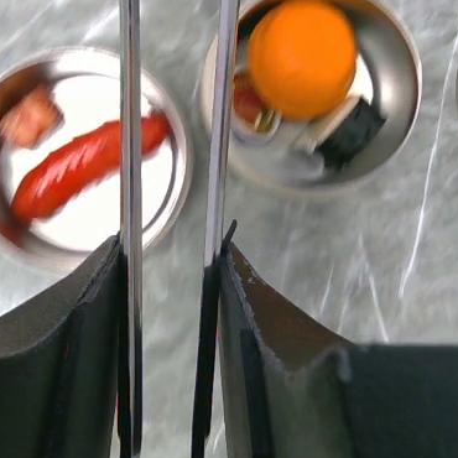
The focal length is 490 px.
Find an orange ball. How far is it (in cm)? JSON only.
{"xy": [301, 46], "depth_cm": 24.4}
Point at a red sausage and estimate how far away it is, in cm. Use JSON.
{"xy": [89, 157], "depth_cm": 25.8}
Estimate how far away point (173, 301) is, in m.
0.30
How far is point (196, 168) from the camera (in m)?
0.30
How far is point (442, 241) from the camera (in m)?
0.31
